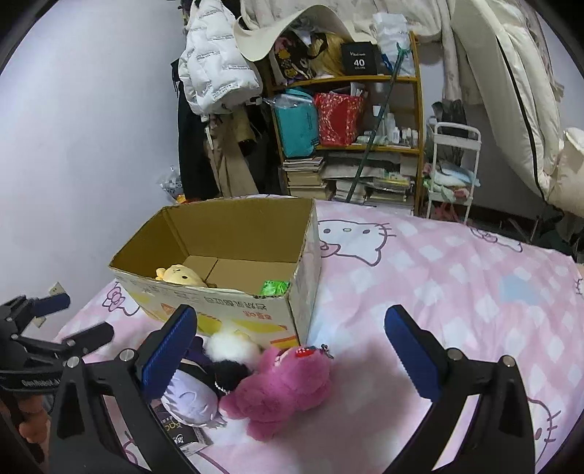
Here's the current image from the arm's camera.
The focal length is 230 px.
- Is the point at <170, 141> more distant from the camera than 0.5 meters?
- Yes
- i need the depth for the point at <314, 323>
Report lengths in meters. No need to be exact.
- 0.25 meters
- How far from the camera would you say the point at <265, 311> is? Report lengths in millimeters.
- 173 millimeters
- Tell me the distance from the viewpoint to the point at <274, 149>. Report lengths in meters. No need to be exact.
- 1.18 meters
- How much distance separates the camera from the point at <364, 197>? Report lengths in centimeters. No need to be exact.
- 106 centimeters
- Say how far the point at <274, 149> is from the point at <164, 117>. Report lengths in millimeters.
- 679 millimeters
